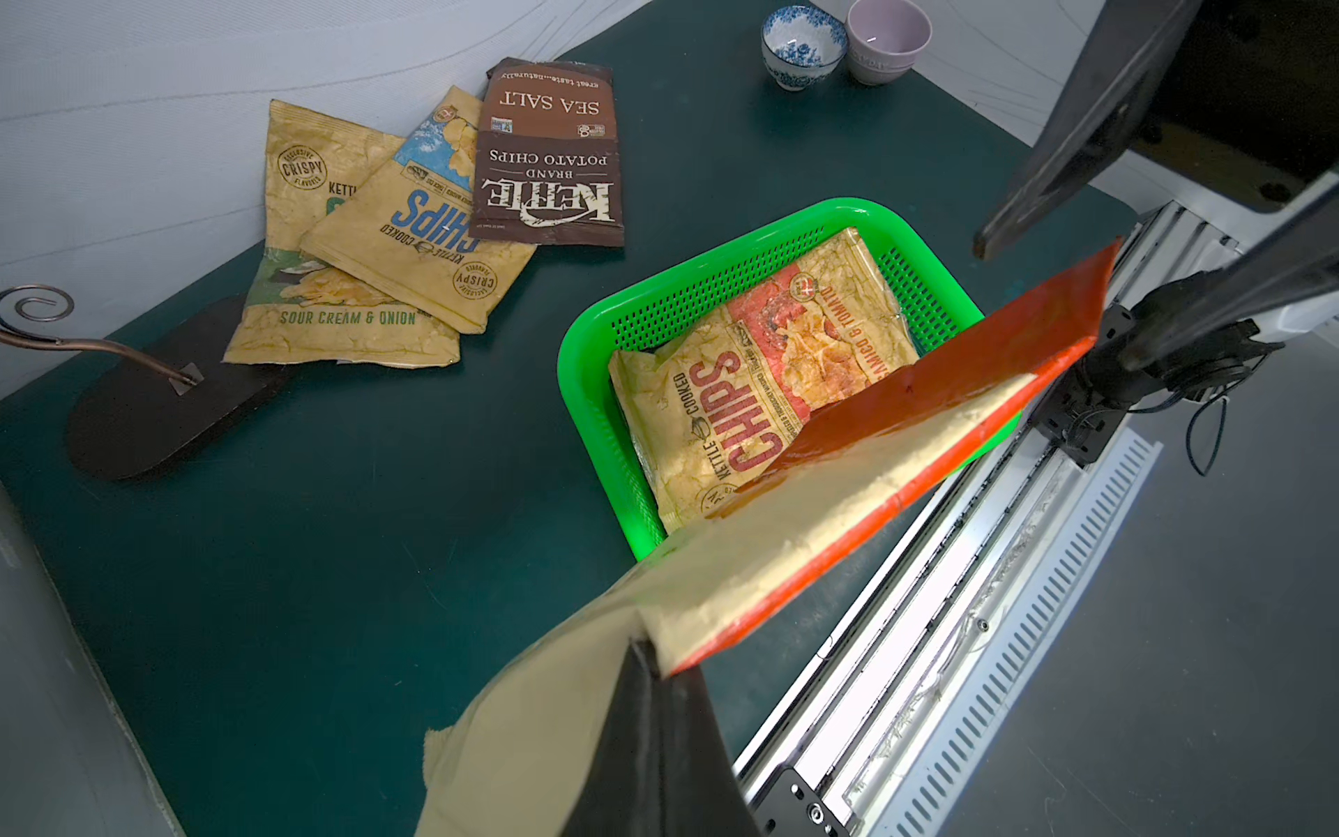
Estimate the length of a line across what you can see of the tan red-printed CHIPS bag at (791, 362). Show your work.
Actual size ≈ 28.7 cm
Edges: (635, 446), (899, 306)
Apparent size = √((899 - 635)² + (446 - 306)²) = 299 px
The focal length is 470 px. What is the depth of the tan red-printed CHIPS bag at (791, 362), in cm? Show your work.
Distance = focal length × actual size / apparent size = 470 × 28.7 / 299 = 45.1 cm
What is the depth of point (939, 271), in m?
0.451
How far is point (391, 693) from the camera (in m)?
0.395
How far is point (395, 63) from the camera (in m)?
0.516
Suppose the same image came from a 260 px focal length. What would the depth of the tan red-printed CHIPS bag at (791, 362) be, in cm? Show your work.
Distance = focal length × actual size / apparent size = 260 × 28.7 / 299 = 25.0 cm
